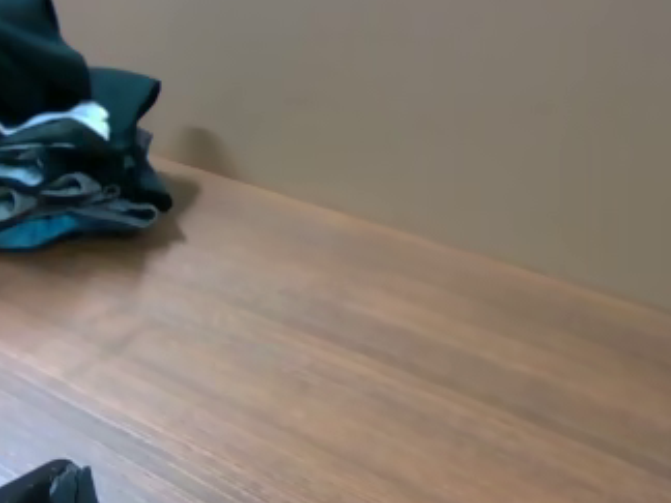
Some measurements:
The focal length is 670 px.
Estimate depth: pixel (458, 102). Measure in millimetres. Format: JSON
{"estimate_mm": 614}

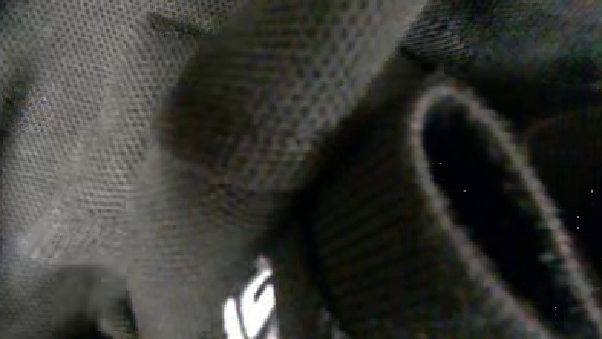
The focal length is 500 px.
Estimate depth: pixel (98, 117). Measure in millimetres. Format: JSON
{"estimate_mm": 86}

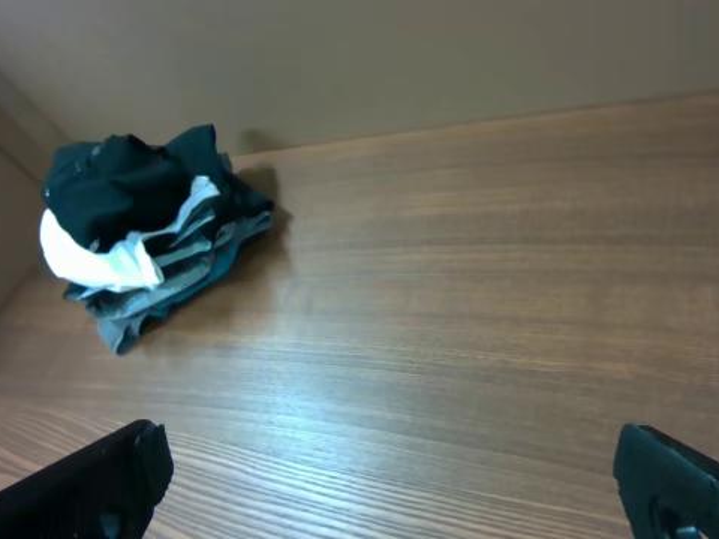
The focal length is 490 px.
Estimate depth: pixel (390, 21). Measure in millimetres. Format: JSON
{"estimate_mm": 603}

